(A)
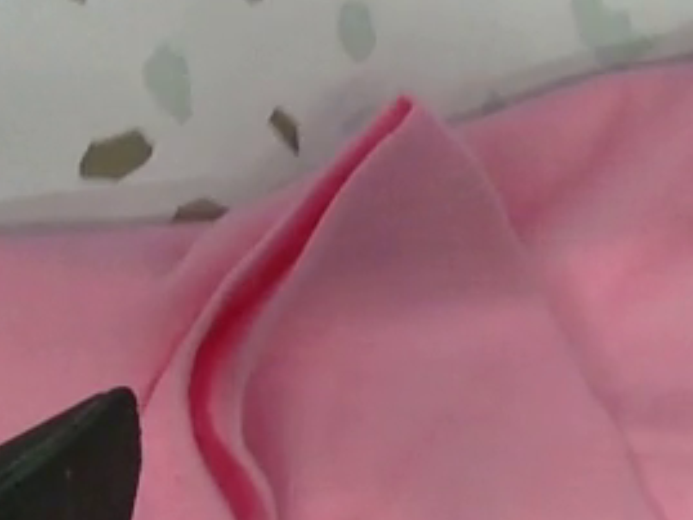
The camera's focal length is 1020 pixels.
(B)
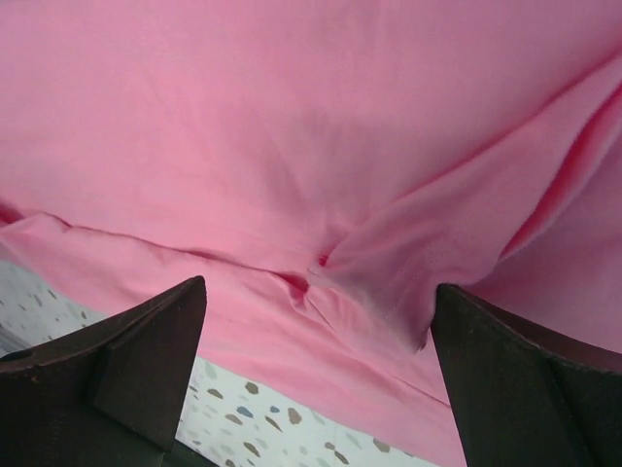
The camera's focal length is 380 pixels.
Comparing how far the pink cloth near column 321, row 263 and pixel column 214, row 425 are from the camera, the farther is pixel column 214, row 425.
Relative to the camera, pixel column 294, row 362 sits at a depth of 0.234 m.
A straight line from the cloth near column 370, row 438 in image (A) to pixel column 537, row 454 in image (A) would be 0.038 m long.
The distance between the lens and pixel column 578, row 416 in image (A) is 0.218 m.
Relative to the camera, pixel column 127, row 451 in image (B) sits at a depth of 0.088 m.
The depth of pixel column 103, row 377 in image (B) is 0.078 m.
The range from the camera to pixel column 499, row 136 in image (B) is 0.129 m.
